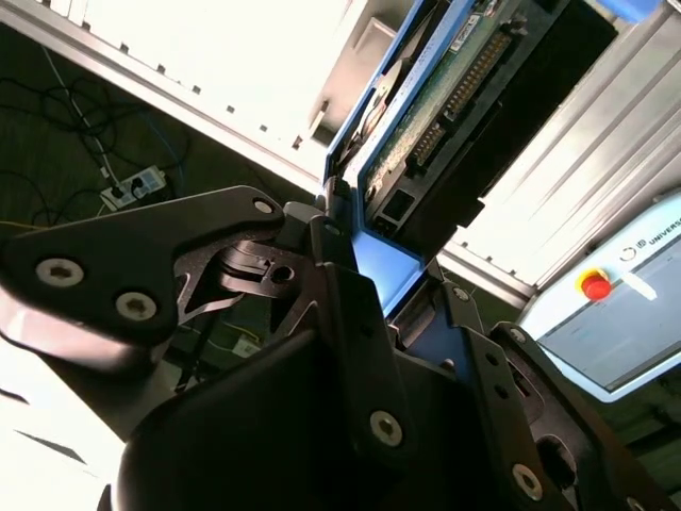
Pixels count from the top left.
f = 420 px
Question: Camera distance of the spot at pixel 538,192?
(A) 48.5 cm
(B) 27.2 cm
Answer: A

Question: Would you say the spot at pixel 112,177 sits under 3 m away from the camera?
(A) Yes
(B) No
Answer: A

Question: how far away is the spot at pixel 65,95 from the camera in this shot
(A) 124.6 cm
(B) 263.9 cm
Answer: A

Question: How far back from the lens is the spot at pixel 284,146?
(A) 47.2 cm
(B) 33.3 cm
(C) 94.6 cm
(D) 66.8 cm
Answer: A

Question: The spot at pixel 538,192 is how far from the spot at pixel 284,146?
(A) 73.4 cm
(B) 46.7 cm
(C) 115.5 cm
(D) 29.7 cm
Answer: D

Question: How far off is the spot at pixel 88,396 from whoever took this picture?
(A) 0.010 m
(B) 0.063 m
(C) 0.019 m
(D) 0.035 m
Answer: B

